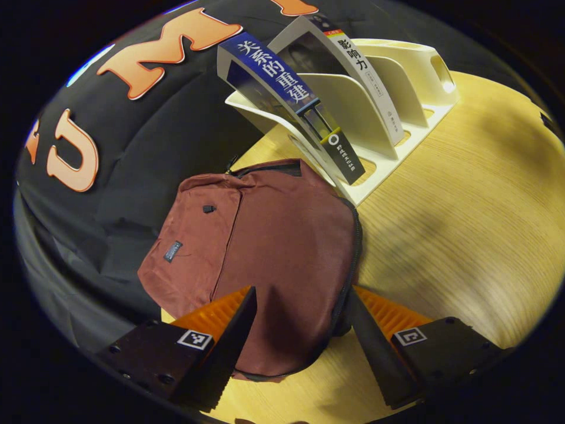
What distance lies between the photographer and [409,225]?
0.164m

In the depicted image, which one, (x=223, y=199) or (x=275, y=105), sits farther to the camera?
(x=223, y=199)

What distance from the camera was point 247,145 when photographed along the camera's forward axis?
0.589 meters

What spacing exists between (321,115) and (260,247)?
18.6 cm

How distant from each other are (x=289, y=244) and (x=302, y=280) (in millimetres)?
48

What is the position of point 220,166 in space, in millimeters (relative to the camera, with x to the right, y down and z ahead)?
(-210, -174, 592)

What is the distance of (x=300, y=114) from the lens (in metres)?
0.165

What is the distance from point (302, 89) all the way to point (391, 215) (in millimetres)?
177

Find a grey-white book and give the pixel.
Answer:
(353, 70)

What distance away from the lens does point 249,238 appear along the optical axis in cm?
24.4

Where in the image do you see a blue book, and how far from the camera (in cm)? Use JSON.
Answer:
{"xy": [282, 88], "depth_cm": 14.4}

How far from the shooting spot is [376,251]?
17.3 cm

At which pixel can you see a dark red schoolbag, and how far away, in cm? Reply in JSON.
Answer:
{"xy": [265, 247], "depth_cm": 22.0}

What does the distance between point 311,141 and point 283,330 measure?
0.724ft

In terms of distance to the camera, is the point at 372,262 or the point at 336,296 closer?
the point at 336,296

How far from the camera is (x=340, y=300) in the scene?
14.1cm

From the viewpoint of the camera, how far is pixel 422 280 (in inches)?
5.06

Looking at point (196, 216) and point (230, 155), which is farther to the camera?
point (230, 155)

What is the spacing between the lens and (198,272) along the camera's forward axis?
10.81 inches

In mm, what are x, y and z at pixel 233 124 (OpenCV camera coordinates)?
(-154, -304, 508)

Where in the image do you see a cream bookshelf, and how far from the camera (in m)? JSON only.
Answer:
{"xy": [409, 94], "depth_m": 0.154}

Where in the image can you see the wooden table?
(465,224)
